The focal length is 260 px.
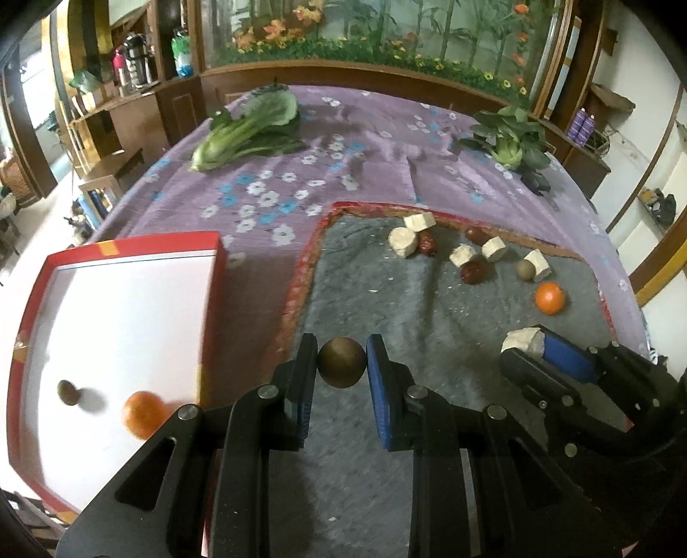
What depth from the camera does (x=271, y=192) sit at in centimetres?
29.1

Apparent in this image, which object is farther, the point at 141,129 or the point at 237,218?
the point at 141,129

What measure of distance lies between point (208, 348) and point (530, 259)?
31.5 cm

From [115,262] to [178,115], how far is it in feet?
4.40

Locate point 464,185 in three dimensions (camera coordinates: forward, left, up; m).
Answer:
(0.328, -0.176, 0.134)

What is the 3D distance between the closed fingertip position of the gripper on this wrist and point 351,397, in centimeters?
5.8

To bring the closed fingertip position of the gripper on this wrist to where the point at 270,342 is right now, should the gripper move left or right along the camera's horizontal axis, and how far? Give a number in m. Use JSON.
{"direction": "left", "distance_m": 0.051}

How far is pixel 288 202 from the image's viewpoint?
28.3cm

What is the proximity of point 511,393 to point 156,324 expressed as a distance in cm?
29.7

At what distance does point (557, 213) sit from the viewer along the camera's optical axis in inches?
13.37

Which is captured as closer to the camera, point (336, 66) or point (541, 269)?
point (541, 269)

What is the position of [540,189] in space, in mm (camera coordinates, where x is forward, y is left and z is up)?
(353, -359, 163)

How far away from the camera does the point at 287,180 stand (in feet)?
1.01

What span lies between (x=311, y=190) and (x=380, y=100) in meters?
0.41

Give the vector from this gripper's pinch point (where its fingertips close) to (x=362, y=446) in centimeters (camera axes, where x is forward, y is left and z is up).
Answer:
(1.6, -1.4, -7.3)

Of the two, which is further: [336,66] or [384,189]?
[336,66]

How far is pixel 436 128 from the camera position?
45.7 centimetres

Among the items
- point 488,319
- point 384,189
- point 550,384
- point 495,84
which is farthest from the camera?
point 495,84

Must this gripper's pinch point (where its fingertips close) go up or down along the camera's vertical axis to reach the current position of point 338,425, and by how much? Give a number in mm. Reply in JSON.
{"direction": "down", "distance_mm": 60}

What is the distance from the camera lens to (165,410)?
12.8cm

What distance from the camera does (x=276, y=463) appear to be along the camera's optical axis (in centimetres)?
13.6

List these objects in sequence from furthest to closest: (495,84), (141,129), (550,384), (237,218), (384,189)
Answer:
(141,129) → (495,84) → (384,189) → (237,218) → (550,384)

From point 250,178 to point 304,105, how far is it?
0.29 metres

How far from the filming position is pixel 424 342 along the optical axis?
0.19 m

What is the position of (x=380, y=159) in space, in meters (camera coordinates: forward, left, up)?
(0.347, -0.057, 0.173)

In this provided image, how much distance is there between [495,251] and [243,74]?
136.6cm

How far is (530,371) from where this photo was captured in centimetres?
10.4
